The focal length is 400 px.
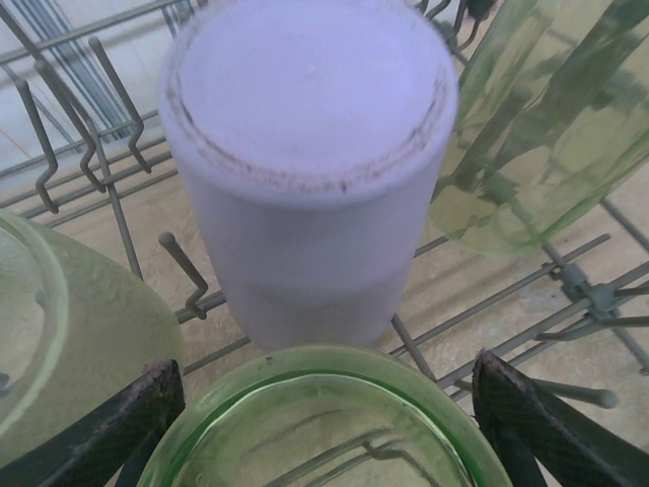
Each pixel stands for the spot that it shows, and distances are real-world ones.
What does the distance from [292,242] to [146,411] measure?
0.146ft

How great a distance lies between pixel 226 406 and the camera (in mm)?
83

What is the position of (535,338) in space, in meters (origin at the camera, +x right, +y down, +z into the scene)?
(0.101, 0.046, 0.184)

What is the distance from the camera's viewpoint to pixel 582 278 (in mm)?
191

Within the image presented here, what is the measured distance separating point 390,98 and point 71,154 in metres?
0.324

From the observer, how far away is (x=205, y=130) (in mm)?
70

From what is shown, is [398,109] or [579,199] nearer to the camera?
[398,109]

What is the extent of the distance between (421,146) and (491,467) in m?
0.061

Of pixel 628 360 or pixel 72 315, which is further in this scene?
pixel 628 360

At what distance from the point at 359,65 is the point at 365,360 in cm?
6.0

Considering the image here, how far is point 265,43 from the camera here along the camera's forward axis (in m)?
0.077

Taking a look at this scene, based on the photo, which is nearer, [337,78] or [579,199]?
[337,78]

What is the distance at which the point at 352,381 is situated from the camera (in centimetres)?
8.4

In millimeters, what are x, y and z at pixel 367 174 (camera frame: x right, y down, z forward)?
(8, -11, 67)

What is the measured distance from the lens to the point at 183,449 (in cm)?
8.0

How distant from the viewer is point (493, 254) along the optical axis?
198 millimetres

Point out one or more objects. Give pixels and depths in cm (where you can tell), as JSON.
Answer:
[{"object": "lavender cup", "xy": [304, 152], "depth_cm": 6.7}, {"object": "yellow-green cup", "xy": [304, 446]}]

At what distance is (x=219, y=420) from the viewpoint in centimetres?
8.2
